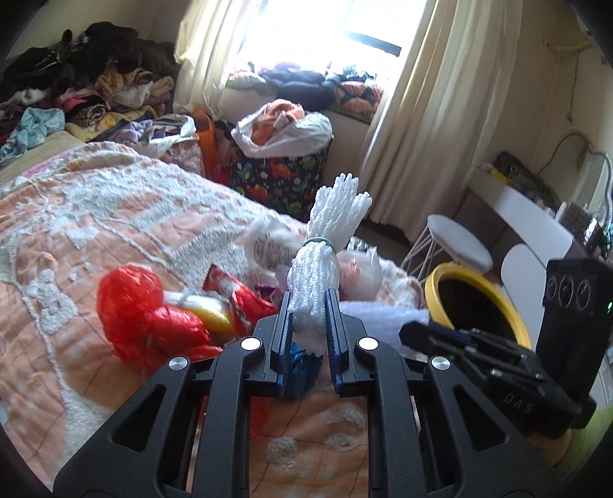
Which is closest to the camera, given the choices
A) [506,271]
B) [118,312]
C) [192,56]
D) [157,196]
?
[118,312]

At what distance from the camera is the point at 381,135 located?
1.104m

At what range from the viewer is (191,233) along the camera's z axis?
0.266m

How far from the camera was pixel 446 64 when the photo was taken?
0.817 metres

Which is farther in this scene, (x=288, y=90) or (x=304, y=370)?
(x=288, y=90)

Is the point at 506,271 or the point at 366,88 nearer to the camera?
the point at 506,271

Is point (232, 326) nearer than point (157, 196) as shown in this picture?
Yes

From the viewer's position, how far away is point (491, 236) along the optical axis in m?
1.234

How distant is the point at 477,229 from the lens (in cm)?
125.7

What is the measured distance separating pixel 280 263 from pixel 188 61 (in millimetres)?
1788

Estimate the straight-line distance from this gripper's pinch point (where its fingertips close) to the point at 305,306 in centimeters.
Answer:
2.6

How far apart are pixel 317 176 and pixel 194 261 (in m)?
1.030

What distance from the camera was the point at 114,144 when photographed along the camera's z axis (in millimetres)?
420

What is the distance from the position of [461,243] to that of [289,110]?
0.964m

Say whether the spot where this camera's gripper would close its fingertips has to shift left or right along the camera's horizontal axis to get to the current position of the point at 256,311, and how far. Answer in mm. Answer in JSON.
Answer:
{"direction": "left", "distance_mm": 34}

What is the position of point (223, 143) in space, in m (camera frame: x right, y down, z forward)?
(-0.555, -0.677, 1.415)

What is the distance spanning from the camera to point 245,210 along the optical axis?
35.4cm

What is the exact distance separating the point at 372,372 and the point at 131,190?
414mm

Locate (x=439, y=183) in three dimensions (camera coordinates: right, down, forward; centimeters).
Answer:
(75.1, -34.1, 115.3)

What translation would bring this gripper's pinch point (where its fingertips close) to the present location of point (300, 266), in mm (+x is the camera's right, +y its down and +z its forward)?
(-3, -22, 2)

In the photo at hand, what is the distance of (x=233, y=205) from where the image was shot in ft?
1.145

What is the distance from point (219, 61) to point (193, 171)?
77.8 centimetres

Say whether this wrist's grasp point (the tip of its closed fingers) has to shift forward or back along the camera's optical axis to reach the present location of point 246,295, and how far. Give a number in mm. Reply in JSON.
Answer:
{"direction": "forward", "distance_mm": 36}

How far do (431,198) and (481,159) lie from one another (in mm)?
414

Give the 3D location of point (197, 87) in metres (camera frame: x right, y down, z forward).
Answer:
(-0.720, -1.031, 1.181)

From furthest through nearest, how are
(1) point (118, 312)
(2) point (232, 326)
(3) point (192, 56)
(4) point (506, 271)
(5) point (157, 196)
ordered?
(3) point (192, 56)
(4) point (506, 271)
(5) point (157, 196)
(2) point (232, 326)
(1) point (118, 312)

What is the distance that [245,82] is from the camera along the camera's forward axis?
1.291 meters
